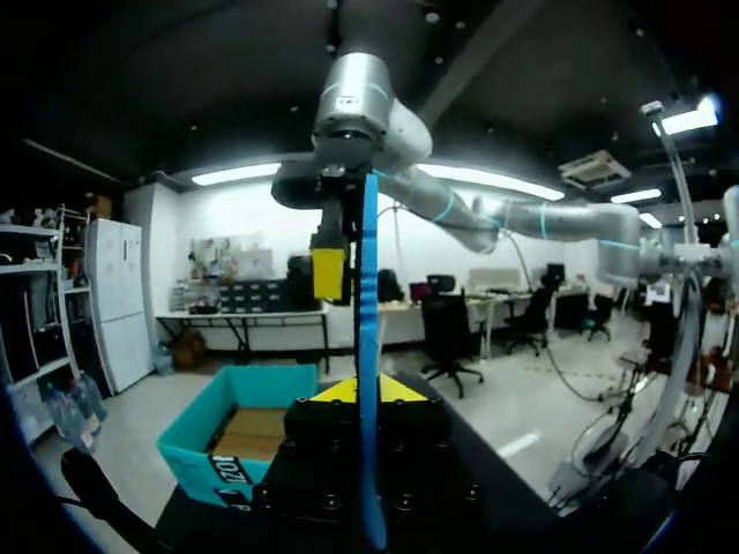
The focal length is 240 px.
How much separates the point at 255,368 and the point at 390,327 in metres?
2.750

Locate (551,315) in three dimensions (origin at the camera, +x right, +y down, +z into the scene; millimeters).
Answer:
(2902, 512, 3141)

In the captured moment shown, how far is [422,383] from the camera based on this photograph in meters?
0.833

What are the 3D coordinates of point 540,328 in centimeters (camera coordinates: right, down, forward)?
(242.0, 63.5, 284.1)

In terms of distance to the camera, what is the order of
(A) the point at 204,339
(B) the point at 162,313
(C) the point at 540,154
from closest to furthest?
(B) the point at 162,313, (A) the point at 204,339, (C) the point at 540,154

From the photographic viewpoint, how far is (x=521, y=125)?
97.17 inches

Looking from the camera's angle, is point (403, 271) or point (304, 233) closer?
point (304, 233)

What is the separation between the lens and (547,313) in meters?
3.303

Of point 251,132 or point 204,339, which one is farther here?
point 204,339

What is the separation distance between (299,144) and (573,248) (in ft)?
16.938

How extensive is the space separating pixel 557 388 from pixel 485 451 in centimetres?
211.1

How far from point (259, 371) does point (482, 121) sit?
12.292 ft

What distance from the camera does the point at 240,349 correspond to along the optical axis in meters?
2.880

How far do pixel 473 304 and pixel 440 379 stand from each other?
3.289ft

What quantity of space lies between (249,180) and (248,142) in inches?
22.63

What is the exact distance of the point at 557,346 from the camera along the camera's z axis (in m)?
2.684

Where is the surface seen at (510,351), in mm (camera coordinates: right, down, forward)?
(1879, 911, 2820)

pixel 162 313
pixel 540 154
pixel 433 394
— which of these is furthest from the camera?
pixel 540 154

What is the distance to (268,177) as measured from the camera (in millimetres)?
2944

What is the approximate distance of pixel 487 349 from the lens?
2776mm

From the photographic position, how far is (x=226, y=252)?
2.861 metres

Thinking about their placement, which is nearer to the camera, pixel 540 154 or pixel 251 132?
pixel 251 132

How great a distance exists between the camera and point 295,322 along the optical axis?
306.8 cm
